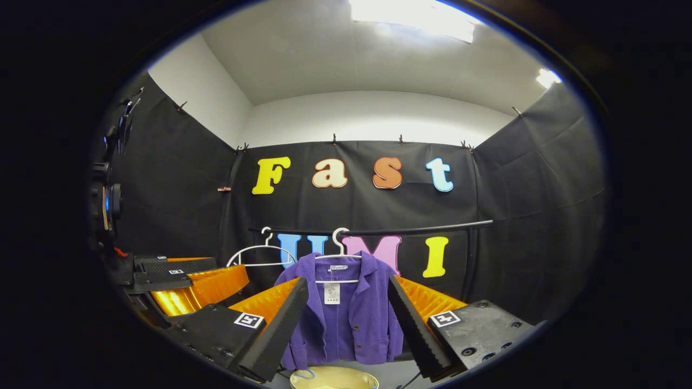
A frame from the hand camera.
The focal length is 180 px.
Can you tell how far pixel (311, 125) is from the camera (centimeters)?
Roughly 173.2 centimeters.
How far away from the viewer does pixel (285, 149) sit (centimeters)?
About 123.3 centimeters from the camera.
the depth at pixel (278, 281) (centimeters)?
Close to 42.8 centimeters.
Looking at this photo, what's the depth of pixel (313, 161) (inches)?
Estimated at 46.6 inches.
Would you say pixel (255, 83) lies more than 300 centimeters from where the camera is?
no
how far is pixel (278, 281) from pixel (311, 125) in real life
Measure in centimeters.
approx 178.7 centimeters
